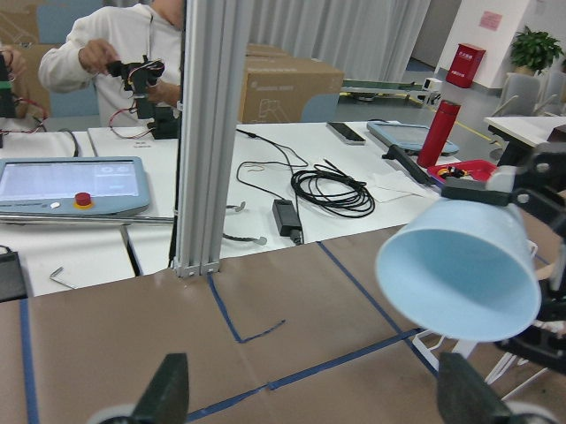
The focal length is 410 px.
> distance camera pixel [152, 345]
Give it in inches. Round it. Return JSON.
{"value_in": 20}
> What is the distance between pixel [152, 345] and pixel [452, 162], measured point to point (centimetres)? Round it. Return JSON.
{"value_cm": 93}
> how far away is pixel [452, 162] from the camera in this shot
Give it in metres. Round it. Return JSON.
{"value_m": 1.12}
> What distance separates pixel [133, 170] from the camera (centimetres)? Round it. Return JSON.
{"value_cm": 84}
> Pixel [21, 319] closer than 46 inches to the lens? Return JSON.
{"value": true}
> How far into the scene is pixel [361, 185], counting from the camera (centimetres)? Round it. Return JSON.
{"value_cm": 99}
